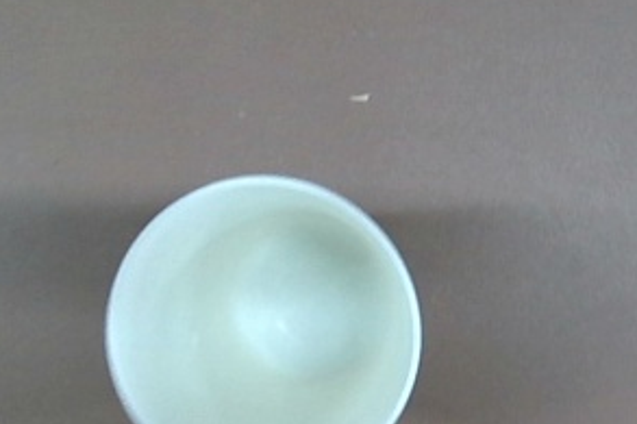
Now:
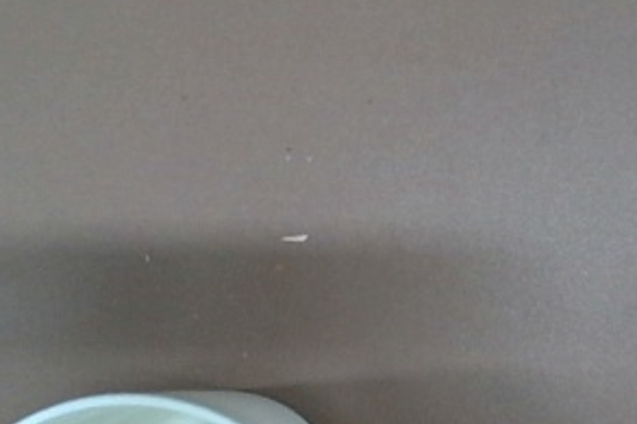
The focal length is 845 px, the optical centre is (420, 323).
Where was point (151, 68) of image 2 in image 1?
out of view
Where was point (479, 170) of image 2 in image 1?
[506, 44]
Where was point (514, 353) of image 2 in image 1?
[532, 191]
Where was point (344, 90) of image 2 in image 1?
out of view
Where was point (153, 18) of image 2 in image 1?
out of view
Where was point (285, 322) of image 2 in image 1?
[351, 166]
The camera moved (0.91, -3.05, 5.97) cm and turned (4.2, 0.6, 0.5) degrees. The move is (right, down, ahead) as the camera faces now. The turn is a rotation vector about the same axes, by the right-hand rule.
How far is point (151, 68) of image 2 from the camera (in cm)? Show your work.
Same point in image 1: out of view, so can't triangulate
Estimated depth ≈ 21.6 cm
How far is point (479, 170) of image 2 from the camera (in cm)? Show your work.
Same point in image 1: (506, 44)
Lens distortion: small
Without the rotation = (506, 44) rotated by (-4.2, -0.6, -0.5) degrees = (493, 111)
Parallax in y = 111 - 170 = -59 px
Pixels from centre = 111 - 323 = -212 px
Depth = (focal length × move down - pixels from centre × move ahead) / parallax = (845 × (-3.05) - (-212) × 5.97) / (-59) = (-2577.25 - (-1265.64)) / (-59) = -1311.61 / (-59) = 22.2 cm
